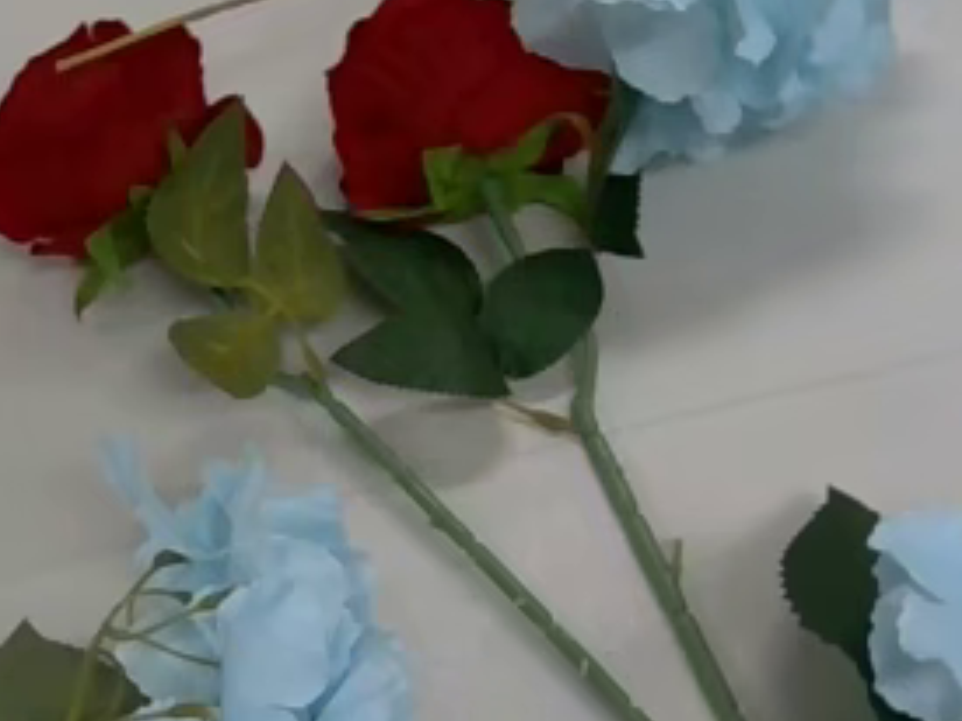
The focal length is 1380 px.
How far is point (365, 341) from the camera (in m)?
0.414
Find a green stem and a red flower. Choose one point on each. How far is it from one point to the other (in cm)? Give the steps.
Green stem: at (323, 393), depth ~ 43.5 cm
Red flower: at (50, 162), depth ~ 42.4 cm
Offset across the image ~ 11.0 cm
Depth offset = 43.5 - 42.4 = 1.1 cm
Total distance = sqrt(offset across the image**2 + depth offset**2) = sqrt(11.0**2 + 1.1**2) = 11.1 cm
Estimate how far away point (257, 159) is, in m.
0.473
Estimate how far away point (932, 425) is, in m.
0.414
